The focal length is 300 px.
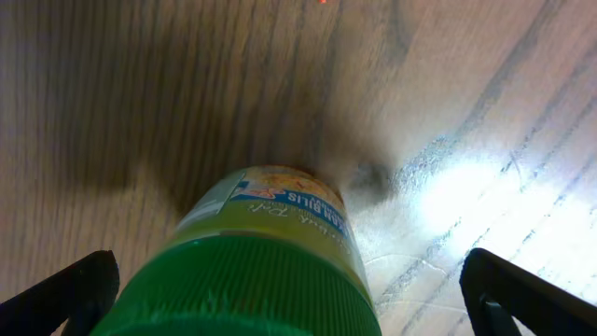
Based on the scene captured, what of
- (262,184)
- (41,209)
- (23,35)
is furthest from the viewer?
(41,209)

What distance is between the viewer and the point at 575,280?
0.13m

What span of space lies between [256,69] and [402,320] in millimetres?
132

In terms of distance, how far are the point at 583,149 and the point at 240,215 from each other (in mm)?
135

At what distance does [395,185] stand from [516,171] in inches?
1.90

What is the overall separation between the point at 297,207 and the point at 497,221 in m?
0.10

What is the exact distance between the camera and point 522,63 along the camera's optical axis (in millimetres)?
111

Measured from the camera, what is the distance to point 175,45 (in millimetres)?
116

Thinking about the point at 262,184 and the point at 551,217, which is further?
the point at 551,217

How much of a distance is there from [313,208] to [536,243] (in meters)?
0.11

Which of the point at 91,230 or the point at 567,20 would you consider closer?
the point at 567,20

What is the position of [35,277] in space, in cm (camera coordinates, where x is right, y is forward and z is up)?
(-12.9, 14.9, -5.5)

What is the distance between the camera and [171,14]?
4.45 inches

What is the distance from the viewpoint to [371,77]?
0.378 ft

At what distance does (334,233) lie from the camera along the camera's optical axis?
0.275 ft

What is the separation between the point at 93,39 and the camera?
0.12 meters

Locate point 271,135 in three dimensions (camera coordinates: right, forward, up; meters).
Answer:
(-0.010, 0.123, 0.013)

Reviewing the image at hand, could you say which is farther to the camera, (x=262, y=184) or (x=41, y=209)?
(x=41, y=209)

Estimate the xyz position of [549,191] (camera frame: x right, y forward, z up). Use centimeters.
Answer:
(10.5, 12.3, -1.0)

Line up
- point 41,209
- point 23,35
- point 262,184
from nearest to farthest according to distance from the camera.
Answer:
point 262,184 < point 23,35 < point 41,209

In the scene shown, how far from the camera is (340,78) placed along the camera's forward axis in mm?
116

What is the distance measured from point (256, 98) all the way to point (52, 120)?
0.09 m

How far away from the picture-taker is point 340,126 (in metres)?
0.12
